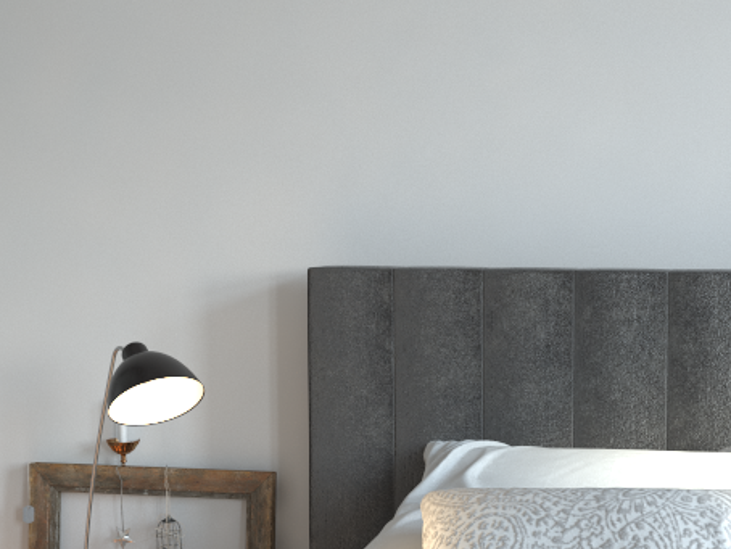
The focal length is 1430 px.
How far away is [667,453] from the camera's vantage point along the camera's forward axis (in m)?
2.37

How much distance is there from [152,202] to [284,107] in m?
0.34

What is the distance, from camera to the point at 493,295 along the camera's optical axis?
260 cm

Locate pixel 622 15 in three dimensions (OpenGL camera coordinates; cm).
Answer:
(48, 48, -268)

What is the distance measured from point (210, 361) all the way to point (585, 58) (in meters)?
0.96

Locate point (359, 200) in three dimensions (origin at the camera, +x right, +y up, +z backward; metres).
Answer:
(-0.01, 0.14, -2.82)

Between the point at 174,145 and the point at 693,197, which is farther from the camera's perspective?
the point at 174,145

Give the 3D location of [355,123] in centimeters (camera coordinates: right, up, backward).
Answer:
(-2, 29, -282)

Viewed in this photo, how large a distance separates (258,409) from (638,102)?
97 centimetres

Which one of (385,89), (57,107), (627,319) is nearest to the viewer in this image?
(627,319)

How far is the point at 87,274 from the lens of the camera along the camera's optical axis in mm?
2981

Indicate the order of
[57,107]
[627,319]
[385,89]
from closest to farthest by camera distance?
[627,319] → [385,89] → [57,107]

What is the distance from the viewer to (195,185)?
2911mm

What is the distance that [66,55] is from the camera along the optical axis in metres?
2.97

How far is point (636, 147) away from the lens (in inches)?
105

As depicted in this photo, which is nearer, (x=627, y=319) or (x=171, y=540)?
(x=627, y=319)

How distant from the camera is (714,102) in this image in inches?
104

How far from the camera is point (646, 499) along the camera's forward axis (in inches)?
78.8

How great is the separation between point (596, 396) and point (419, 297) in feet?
1.22

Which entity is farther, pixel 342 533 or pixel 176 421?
pixel 176 421

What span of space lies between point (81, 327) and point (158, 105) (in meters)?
0.48

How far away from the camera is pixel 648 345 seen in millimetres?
2525

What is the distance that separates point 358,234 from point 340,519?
22.0 inches
